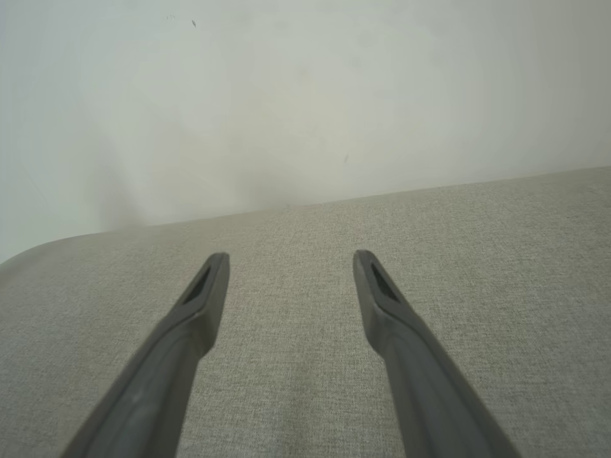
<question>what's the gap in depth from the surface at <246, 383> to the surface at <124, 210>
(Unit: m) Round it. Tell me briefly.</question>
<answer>0.43 metres, approximately.</answer>
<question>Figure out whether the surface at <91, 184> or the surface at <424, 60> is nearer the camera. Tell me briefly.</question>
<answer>Going with the surface at <424, 60>.</answer>
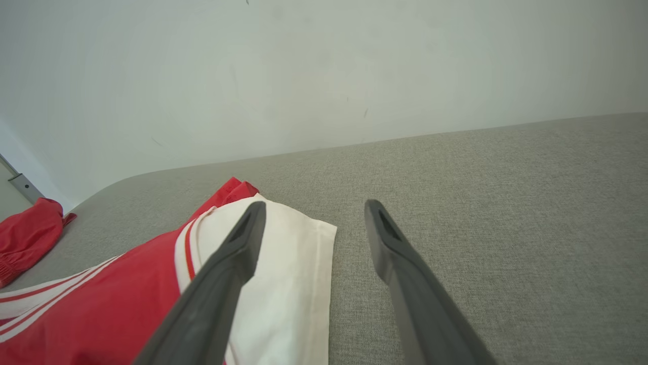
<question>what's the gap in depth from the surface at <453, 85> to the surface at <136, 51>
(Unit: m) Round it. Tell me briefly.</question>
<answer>0.08 metres, approximately.</answer>
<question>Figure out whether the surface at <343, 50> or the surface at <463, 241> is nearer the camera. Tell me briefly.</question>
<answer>Going with the surface at <463, 241>.</answer>
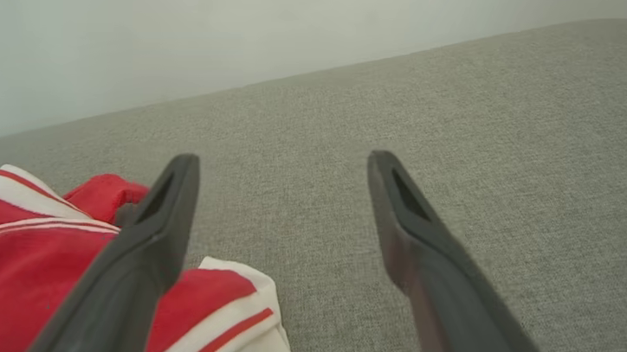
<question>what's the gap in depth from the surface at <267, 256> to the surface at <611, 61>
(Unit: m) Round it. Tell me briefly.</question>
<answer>0.10 metres, approximately.</answer>
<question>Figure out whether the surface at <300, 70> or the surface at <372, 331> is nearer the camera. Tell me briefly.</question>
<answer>Going with the surface at <372, 331>.</answer>
